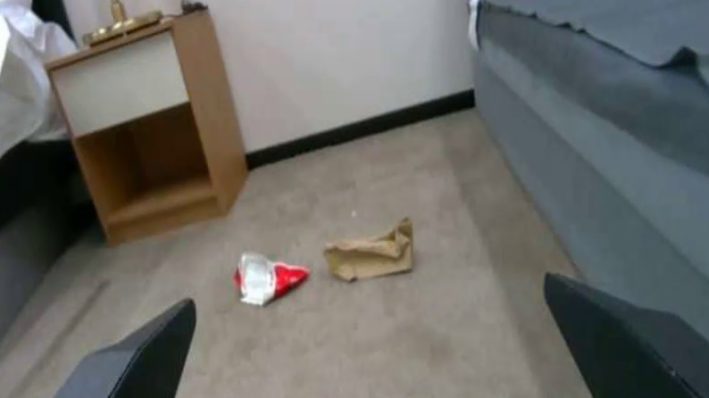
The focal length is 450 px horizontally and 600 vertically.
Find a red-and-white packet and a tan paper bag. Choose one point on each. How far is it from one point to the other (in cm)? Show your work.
Red-and-white packet: pixel (263, 279), depth: about 91.8 cm
Tan paper bag: pixel (353, 260), depth: about 88.9 cm
Gap across the image: about 18.6 cm
Depth gap = 91.8 - 88.9 = 2.9 cm
Distance = sqrt(gap across the image^2 + depth gap^2) = sqrt(18.6^2 + 2.9^2) = 18.8 cm
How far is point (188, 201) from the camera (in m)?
1.32
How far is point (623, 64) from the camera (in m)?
0.45
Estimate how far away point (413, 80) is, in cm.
148.4
